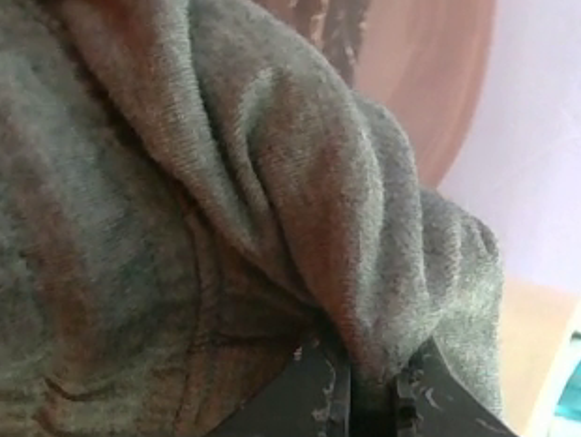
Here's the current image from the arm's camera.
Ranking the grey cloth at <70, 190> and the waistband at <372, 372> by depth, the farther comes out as the grey cloth.
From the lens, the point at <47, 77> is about 14.1 cm away.
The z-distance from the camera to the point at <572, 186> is 69.7 cm.
